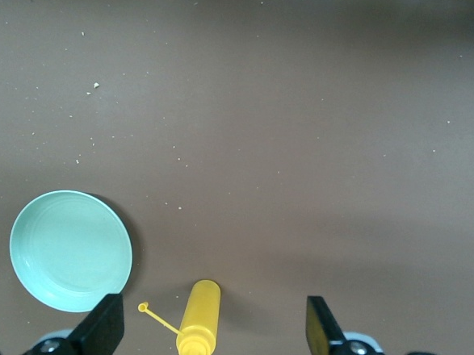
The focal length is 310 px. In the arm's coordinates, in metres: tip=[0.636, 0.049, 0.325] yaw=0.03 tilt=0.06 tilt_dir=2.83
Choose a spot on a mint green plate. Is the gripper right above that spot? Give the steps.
Mint green plate: at (70, 242)
Spot straight below the gripper: (242, 207)
Gap right in the image ≈ -0.283 m
Gap up in the image ≈ -0.057 m
Image right, in the arm's axes = (cos(yaw), sin(yaw)) = (cos(0.03), sin(0.03)) = (1.000, 0.030)
Image up, in the arm's axes = (-sin(yaw), cos(yaw)) = (-0.030, 1.000)
Move = gap right × image right + gap up × image up = -0.283 × (1.000, 0.030) + (-0.057) × (-0.030, 1.000) = (-0.281, -0.065) m
Target = tip + move = (0.636, 0.049) + (-0.281, -0.065) = (0.355, -0.016) m
Length of the move = √((-0.281)² + (-0.065)²) = 0.288 m
Lined up (within 0.02 m)? 0.288 ≥ 0.02, so no
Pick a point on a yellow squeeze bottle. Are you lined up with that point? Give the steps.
Yellow squeeze bottle: at (196, 341)
Spot straight below the gripper: (242, 207)
Gap right in the image ≈ -0.050 m
Gap up in the image ≈ -0.136 m
Image right, in the arm's axes = (cos(yaw), sin(yaw)) = (cos(0.03), sin(0.03)) = (1.000, 0.030)
Image up, in the arm's axes = (-sin(yaw), cos(yaw)) = (-0.030, 1.000)
Move = gap right × image right + gap up × image up = -0.050 × (1.000, 0.030) + (-0.136) × (-0.030, 1.000) = (-0.046, -0.138) m
Target = tip + move = (0.636, 0.049) + (-0.046, -0.138) = (0.590, -0.089) m
Length of the move = √((-0.046)² + (-0.138)²) = 0.145 m
Lined up (within 0.02 m)? 0.145 ≥ 0.02, so no
